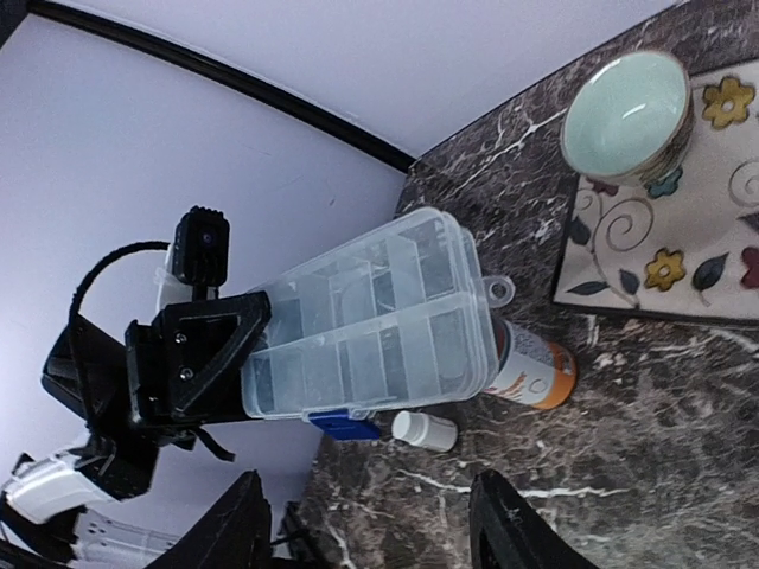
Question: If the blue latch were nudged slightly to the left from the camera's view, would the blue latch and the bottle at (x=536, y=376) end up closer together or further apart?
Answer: further apart

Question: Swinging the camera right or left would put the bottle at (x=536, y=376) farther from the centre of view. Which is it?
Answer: left

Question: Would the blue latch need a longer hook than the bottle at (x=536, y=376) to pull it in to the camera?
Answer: no

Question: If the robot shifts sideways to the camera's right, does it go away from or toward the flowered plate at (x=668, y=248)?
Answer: toward

